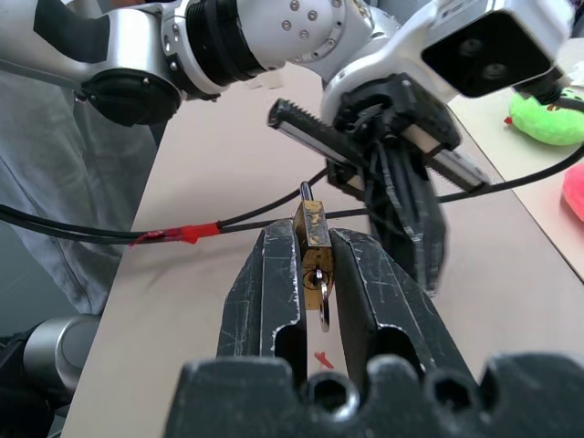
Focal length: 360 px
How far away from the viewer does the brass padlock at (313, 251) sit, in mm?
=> Estimated at 89 millimeters.
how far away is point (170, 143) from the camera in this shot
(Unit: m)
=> Roughly 0.452 meters.
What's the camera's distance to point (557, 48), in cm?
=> 14.0 centimeters, roughly.
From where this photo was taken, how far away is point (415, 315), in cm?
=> It's roughly 6.4 centimeters from the lens.
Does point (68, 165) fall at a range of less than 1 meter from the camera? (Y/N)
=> Y
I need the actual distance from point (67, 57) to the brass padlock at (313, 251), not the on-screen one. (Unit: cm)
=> I'd say 22.8 centimeters.
